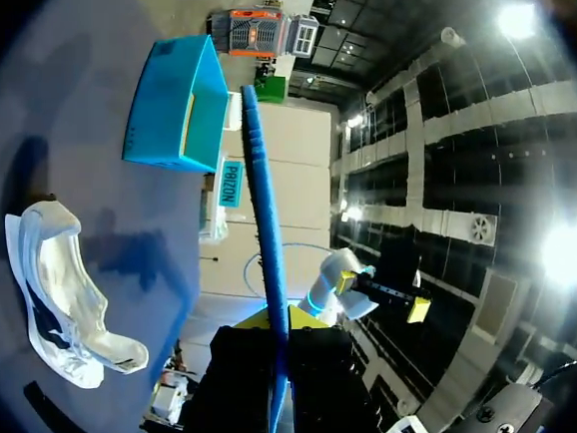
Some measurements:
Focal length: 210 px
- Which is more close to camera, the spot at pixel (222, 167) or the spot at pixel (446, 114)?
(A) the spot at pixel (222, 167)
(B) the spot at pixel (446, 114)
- A
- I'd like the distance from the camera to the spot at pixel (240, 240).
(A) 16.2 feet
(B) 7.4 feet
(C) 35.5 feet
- B
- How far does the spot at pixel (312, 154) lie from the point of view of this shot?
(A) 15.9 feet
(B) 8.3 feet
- B
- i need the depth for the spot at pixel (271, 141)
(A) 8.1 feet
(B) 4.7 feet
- A
